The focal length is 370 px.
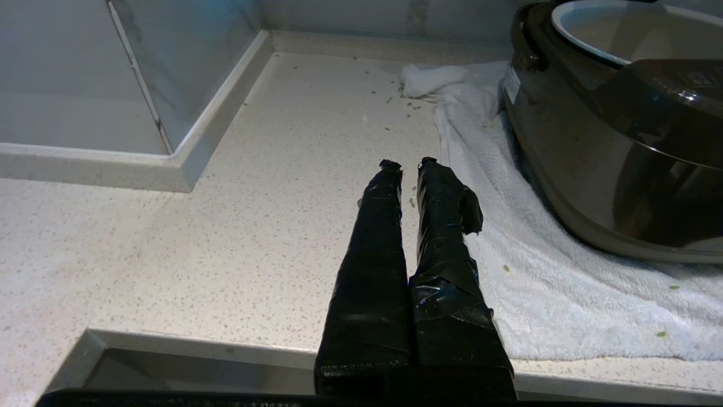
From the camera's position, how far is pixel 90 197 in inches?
16.86

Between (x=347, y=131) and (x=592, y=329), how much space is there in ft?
1.270

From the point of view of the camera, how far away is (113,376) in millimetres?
335

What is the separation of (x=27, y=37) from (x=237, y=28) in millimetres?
301

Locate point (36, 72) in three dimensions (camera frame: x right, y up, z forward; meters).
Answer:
(-0.313, 0.134, 0.356)

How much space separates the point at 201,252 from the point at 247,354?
0.119 m

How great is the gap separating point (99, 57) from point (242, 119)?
22.6 centimetres

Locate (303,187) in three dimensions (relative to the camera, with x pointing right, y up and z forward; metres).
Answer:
(-0.073, 0.029, 0.459)

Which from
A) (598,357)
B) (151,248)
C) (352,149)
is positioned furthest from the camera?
(352,149)

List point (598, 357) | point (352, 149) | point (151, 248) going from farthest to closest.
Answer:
point (352, 149) → point (151, 248) → point (598, 357)

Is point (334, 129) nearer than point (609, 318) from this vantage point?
No

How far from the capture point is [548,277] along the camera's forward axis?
1.217 feet

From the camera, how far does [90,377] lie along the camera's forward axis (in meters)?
0.322

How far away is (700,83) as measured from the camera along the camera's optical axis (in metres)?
0.277

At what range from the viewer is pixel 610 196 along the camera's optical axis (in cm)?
32.5

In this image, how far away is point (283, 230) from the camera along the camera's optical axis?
40.8 centimetres

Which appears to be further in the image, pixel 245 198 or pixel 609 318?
pixel 245 198

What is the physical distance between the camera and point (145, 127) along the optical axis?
395 mm

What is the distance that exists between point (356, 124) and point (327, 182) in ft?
0.460

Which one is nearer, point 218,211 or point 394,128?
point 218,211

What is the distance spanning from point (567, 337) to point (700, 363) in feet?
0.357

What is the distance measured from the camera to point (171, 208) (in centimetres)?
42.2

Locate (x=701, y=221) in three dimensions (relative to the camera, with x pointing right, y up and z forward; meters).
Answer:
(0.277, -0.009, 0.301)
